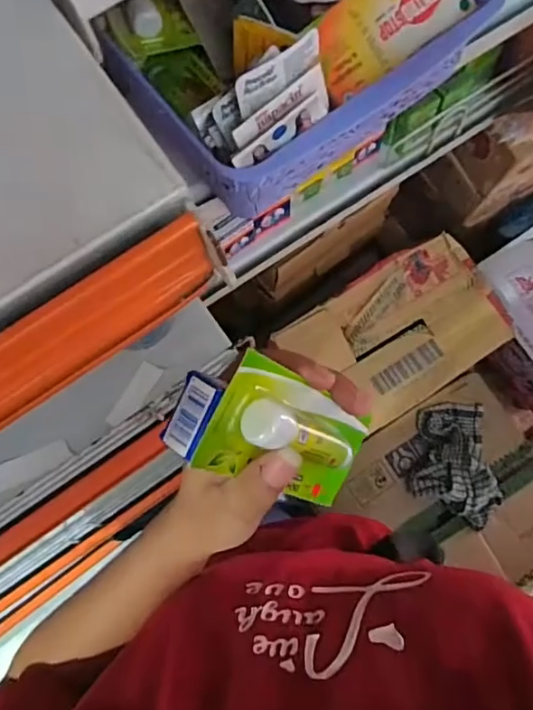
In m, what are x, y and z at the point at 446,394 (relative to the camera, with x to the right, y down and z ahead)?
(0.357, 0.078, 1.091)

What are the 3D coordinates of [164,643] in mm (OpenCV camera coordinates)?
(-49, 140, 267)

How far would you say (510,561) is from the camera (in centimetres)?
99.5

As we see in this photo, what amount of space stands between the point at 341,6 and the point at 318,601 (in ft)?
1.112

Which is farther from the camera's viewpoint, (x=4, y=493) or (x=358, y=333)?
(x=358, y=333)

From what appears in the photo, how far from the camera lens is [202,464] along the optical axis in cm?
21.1

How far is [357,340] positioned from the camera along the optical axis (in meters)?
0.865

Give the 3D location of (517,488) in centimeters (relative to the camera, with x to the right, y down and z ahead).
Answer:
(45.7, 24.3, 100.3)

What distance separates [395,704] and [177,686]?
94 mm

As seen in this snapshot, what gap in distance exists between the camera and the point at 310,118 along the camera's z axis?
309 millimetres

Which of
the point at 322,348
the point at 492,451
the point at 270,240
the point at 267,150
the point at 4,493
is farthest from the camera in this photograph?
the point at 492,451

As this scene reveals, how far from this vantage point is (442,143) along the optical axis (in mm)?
620

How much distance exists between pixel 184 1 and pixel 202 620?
0.358 metres

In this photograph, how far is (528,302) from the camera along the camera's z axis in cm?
88.2

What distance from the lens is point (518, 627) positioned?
251 mm

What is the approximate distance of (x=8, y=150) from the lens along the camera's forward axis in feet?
0.832

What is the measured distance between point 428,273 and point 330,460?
2.324 ft

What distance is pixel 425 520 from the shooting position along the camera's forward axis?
1040mm

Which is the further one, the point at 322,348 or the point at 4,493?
the point at 322,348

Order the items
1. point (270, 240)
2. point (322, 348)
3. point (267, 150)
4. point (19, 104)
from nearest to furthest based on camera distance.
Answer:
point (19, 104) < point (267, 150) < point (270, 240) < point (322, 348)

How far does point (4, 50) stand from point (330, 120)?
0.177 metres

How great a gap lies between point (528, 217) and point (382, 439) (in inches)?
19.91
